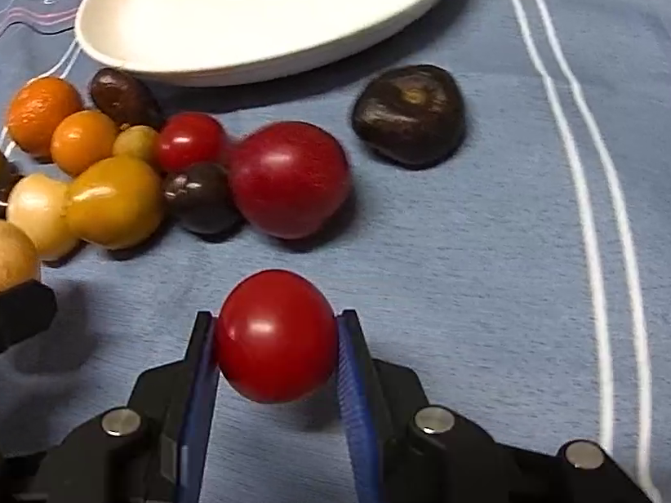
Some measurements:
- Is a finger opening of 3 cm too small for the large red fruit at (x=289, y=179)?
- Yes.
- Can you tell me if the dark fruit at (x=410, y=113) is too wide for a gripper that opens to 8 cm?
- No.
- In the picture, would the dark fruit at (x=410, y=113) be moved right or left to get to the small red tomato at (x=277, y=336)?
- Left.
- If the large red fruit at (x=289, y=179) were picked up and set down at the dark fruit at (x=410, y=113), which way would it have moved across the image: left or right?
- Right.
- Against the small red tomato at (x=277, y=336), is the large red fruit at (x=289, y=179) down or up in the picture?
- Up.
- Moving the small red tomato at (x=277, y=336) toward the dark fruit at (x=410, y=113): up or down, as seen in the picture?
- Up.
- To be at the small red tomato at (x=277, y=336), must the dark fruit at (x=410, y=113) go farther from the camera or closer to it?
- Closer.
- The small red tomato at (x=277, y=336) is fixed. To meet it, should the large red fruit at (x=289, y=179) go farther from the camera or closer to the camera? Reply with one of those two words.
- Closer.
